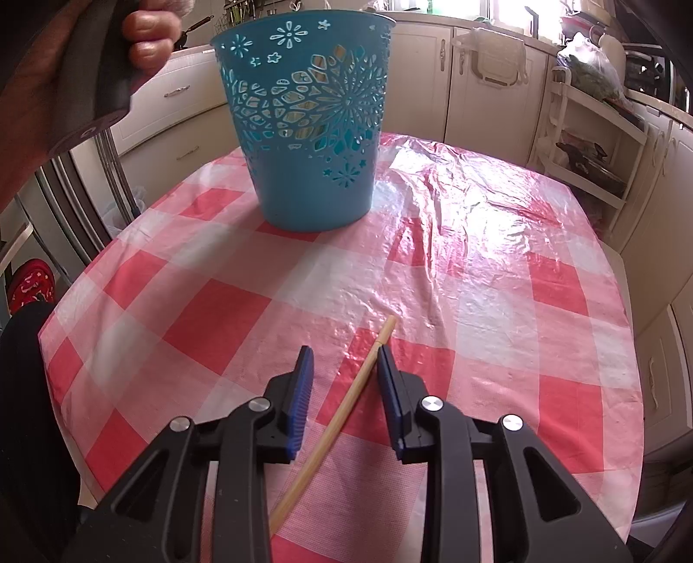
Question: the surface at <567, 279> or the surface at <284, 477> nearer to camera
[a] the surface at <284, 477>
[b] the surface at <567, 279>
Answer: a

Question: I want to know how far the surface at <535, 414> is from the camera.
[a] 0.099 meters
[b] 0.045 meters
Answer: a

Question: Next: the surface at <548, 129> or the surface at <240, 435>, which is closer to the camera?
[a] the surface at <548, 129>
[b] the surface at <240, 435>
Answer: b

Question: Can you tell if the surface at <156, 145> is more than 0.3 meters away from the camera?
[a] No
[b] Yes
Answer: b

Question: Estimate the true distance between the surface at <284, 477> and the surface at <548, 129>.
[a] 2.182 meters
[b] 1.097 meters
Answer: b

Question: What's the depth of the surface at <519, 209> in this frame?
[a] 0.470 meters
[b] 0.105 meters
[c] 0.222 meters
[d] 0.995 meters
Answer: c

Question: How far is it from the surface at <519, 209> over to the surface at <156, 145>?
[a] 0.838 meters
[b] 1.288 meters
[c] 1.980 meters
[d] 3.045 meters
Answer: b

